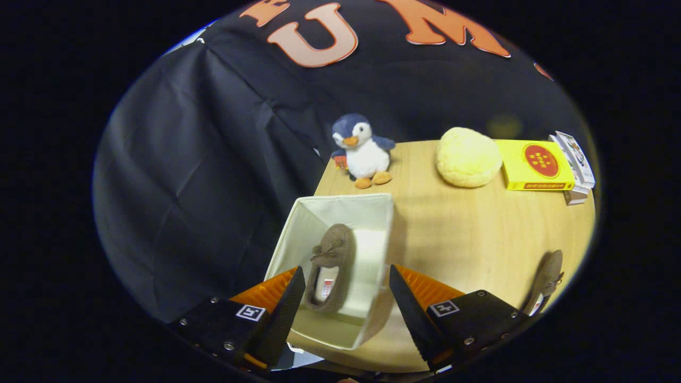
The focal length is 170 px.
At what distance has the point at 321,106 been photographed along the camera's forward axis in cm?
65.8

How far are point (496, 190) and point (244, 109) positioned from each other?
3.155 ft

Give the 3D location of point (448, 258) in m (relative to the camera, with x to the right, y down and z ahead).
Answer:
(0.205, 0.139, 0.287)

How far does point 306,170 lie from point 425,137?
22.74 inches

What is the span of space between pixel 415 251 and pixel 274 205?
672mm

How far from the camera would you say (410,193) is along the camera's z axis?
41.8cm

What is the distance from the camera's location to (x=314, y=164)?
2.826ft

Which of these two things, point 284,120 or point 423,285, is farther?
point 284,120

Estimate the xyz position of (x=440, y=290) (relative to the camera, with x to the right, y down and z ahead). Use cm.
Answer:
(6.4, 7.2, 9.1)

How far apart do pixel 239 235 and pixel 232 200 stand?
0.577 feet

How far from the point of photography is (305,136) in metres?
0.78

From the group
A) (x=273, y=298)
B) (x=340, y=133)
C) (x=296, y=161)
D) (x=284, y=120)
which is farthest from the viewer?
(x=296, y=161)

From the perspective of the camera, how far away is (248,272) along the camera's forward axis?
629mm

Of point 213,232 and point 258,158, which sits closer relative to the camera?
point 213,232

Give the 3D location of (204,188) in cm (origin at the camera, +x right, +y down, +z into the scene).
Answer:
(-54.5, -4.6, 50.7)

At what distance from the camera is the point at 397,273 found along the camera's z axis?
13.0cm

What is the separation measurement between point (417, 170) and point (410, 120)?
263 mm

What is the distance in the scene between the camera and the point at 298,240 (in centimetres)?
30.5

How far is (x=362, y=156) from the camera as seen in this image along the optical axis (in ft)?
1.40

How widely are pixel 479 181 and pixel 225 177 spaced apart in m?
0.84

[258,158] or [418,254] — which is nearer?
[418,254]

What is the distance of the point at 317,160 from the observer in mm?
866

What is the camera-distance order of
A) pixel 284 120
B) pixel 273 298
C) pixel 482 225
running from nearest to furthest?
pixel 273 298
pixel 482 225
pixel 284 120
